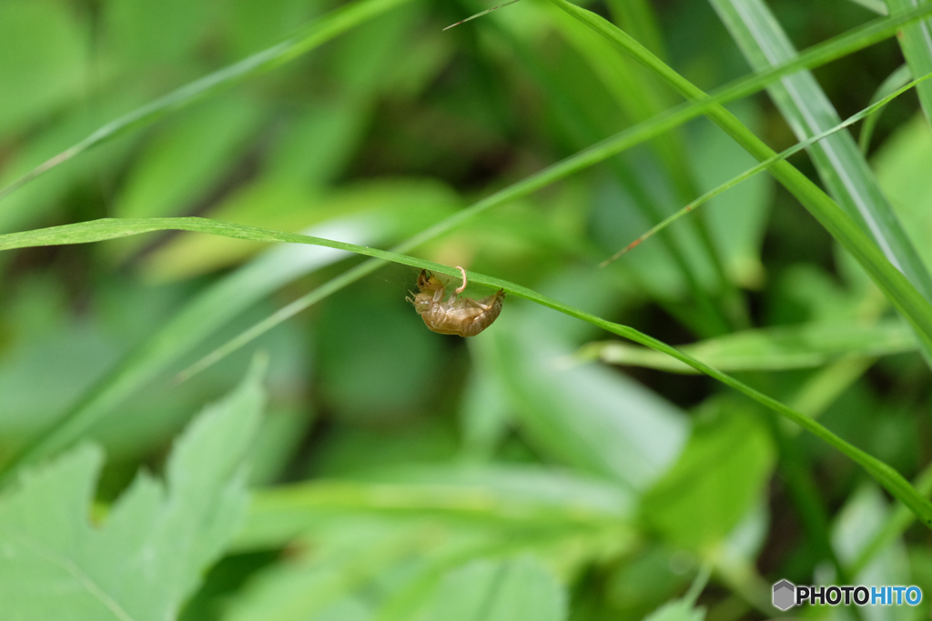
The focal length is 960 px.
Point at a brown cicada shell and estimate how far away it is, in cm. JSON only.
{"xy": [453, 307], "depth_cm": 24.4}
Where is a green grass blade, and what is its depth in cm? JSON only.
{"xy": [768, 348], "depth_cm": 30.9}
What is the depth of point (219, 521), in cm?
26.8
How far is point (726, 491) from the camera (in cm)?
35.1
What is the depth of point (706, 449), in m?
0.343
